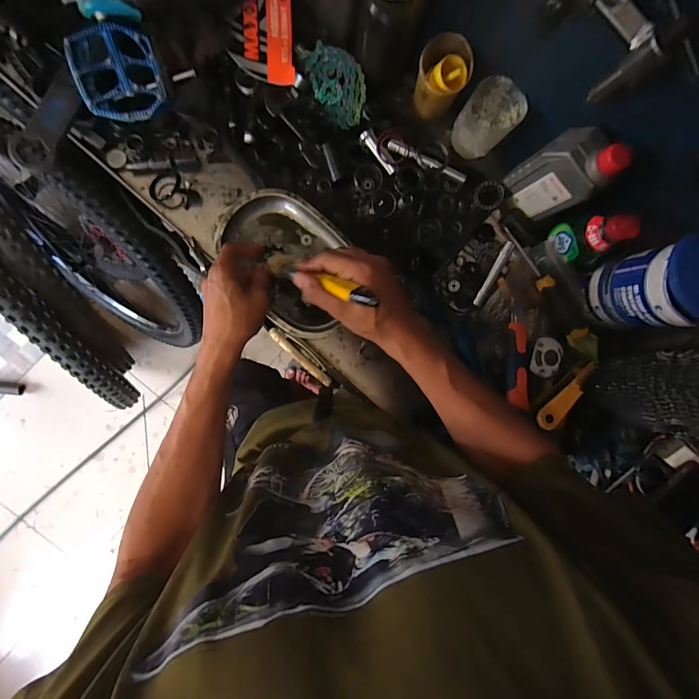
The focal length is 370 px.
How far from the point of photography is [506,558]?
0.709 ft

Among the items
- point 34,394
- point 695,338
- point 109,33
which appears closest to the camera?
point 109,33

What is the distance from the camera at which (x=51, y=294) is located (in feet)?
2.252

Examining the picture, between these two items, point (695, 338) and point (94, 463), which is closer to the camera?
point (695, 338)

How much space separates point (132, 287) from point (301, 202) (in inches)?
40.03

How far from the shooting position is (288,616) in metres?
0.204

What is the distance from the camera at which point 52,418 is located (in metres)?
1.283

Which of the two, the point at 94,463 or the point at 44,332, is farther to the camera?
the point at 94,463

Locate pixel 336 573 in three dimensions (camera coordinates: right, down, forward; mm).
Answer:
(-9, 141, 237)

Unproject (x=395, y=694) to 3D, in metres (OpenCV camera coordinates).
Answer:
(0.020, 0.148, 0.165)

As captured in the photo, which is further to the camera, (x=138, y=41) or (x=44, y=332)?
(x=44, y=332)

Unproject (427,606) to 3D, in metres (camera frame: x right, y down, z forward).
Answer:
(0.039, 0.130, 0.193)

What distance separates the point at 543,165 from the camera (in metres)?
0.468

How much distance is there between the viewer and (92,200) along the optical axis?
68.6cm

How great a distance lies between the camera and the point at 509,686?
0.528 feet

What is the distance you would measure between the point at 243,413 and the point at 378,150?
0.485m

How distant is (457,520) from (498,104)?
546 mm

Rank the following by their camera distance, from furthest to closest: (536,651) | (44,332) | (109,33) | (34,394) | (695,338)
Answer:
(34,394) → (44,332) → (695,338) → (109,33) → (536,651)

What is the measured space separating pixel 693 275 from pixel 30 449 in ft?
5.847

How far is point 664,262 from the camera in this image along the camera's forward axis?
43.2 centimetres

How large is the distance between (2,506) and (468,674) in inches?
66.95

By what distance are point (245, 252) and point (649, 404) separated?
52.6cm

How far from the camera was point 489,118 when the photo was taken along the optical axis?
53.7 centimetres
